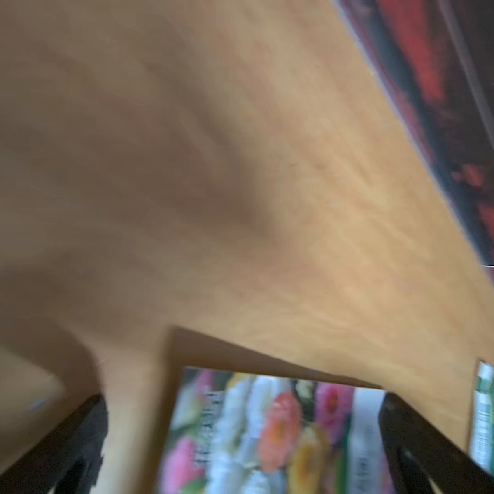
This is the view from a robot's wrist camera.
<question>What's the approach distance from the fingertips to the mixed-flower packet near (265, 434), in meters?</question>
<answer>0.026</answer>
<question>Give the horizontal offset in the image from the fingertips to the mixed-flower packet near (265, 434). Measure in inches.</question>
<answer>0.6 right</answer>
